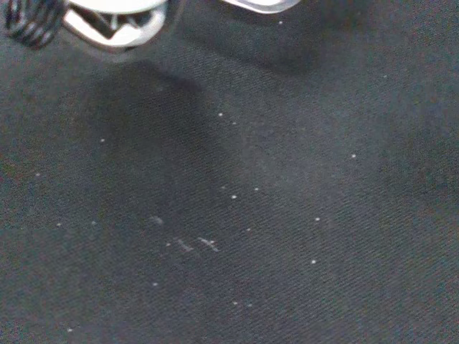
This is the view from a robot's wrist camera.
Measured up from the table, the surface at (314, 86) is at 0.0 cm.
